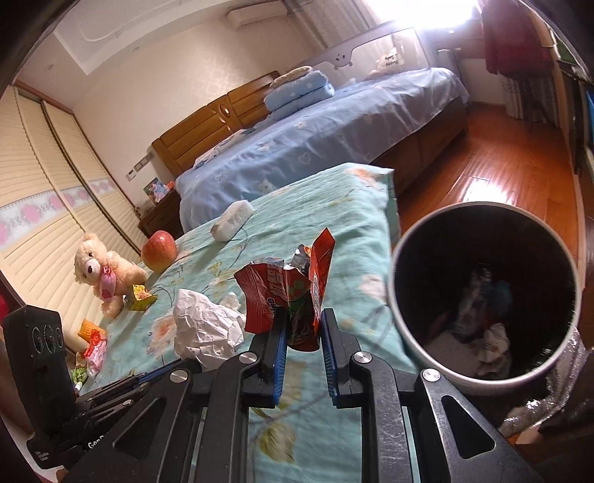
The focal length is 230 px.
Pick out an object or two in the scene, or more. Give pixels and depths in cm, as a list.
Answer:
- red wrapper (286,297): 11.2 cm

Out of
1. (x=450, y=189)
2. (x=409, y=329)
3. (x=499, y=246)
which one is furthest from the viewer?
(x=450, y=189)

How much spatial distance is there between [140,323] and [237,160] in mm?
516

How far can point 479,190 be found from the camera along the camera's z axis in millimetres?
790

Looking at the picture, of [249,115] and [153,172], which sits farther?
[249,115]

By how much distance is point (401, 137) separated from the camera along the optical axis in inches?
30.92

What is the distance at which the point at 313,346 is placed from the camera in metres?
0.12

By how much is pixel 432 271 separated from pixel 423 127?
3.220ft

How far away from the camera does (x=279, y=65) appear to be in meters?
2.21

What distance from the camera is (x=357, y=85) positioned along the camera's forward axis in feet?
4.85

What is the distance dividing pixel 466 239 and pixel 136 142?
2824 millimetres

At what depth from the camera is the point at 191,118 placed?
6.447ft

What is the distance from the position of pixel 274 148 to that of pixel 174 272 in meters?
0.44

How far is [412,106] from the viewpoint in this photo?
77.2 cm

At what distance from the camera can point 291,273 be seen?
10.6 centimetres

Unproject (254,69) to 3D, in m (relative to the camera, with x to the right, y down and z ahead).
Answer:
(-0.585, -2.306, 2.110)

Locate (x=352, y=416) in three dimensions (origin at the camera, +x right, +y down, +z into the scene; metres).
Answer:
(0.031, 0.098, 0.112)

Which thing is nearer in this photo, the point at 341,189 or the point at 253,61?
the point at 341,189
